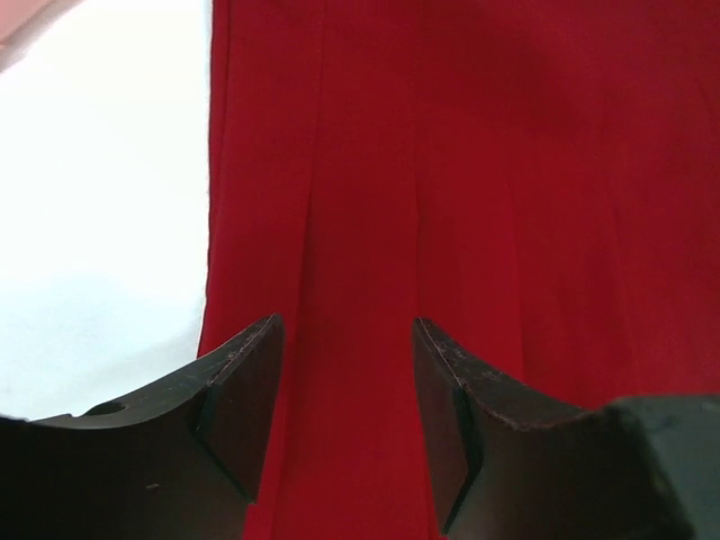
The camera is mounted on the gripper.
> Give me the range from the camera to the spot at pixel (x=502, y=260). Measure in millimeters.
223 mm
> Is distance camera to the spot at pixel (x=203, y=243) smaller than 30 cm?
Yes
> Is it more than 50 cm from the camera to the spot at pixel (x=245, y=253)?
No
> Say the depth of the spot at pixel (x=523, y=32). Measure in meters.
0.204 m
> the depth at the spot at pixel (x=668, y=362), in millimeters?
235 mm
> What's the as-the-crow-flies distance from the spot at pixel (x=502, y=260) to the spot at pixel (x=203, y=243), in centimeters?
14.7 cm
